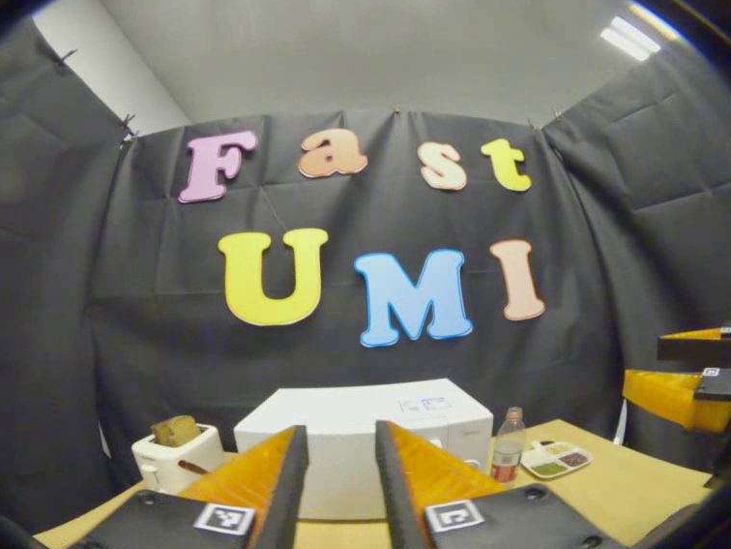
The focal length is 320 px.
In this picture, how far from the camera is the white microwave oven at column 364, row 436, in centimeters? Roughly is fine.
around 42cm

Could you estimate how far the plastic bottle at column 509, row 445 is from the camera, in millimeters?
around 474mm

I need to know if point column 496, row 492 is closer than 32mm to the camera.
no

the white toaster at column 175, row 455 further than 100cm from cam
no

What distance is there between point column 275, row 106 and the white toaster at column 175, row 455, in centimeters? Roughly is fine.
around 302cm

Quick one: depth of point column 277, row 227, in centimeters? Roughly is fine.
around 103cm

